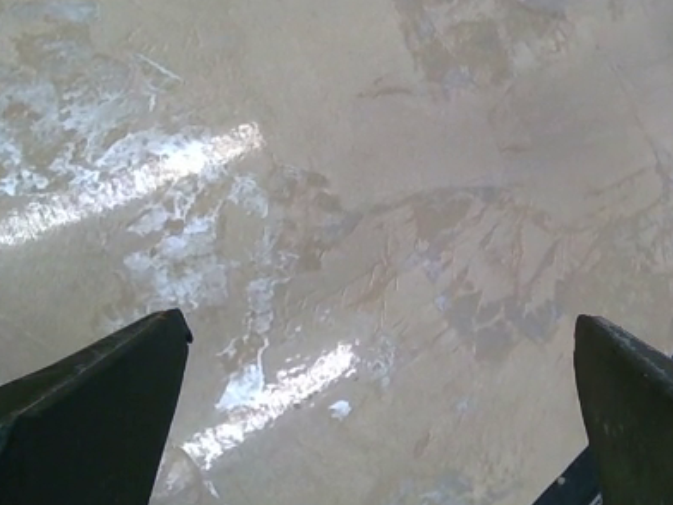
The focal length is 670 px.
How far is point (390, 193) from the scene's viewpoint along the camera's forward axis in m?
0.340

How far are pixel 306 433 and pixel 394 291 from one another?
80mm

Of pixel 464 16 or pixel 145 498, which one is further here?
pixel 464 16

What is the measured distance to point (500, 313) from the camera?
0.364 m

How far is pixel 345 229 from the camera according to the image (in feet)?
1.068

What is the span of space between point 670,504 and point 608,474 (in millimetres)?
29

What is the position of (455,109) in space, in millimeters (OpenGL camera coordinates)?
(67, 80, -368)

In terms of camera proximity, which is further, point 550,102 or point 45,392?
point 550,102

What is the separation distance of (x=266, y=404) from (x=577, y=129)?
26.2 centimetres

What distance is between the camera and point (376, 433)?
1.047 feet

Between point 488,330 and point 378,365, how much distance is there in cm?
7.1

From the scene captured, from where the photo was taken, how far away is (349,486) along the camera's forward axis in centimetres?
30.9

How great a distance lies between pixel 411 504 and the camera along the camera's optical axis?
0.323 m

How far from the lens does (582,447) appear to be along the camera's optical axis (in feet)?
1.249

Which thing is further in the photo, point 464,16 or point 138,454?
point 464,16

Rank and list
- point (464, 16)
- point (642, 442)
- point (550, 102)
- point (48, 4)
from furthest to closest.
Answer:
1. point (550, 102)
2. point (464, 16)
3. point (48, 4)
4. point (642, 442)

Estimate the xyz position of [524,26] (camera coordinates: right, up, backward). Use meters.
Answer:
(0.118, 0.142, -0.403)

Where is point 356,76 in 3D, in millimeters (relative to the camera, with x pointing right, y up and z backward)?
(10, 90, -339)

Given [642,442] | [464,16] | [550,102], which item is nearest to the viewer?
[642,442]

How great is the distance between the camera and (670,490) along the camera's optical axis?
9.2 cm

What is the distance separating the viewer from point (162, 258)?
28.4 cm

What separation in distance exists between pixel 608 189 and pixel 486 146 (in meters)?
0.105

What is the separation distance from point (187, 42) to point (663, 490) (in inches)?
10.52
